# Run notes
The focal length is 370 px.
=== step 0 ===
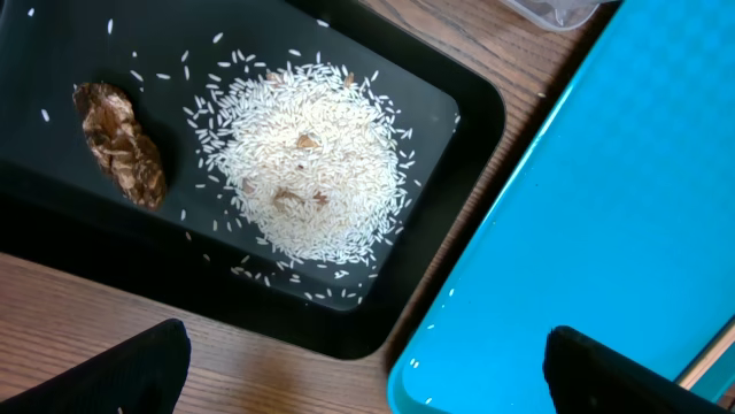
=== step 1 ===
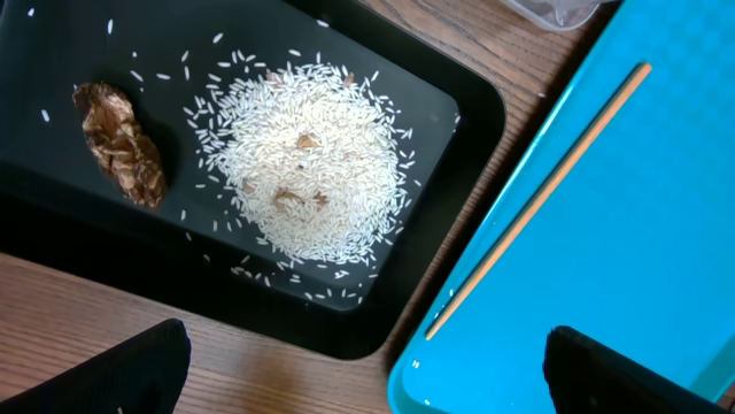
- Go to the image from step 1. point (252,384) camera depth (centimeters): 27.4
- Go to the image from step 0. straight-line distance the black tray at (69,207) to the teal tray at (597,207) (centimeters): 34.9
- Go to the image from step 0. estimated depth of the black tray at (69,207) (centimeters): 21.7
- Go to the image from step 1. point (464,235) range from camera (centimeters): 26.5
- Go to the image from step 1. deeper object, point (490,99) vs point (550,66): point (550,66)
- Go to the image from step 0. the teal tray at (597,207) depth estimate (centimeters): 27.3
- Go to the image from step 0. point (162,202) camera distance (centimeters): 22.6
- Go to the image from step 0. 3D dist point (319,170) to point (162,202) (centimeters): 9.8
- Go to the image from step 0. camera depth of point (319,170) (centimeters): 22.8
